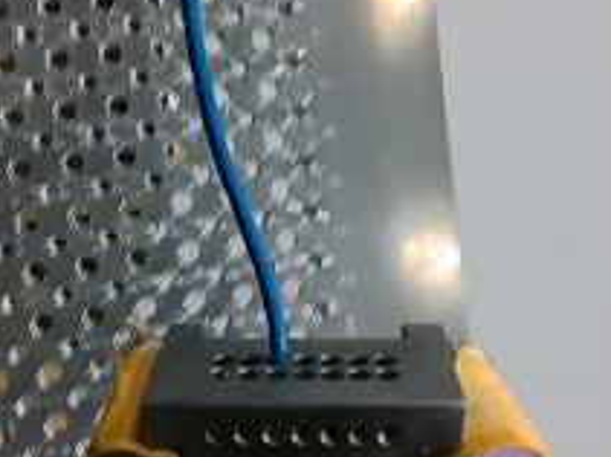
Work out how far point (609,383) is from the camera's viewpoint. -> 15.4 inches
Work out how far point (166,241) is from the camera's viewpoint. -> 13.5 inches
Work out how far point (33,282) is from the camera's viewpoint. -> 13.4 inches
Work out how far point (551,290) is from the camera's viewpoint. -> 15.2 inches
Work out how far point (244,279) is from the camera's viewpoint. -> 13.7 inches
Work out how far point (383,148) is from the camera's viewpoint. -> 14.0 inches
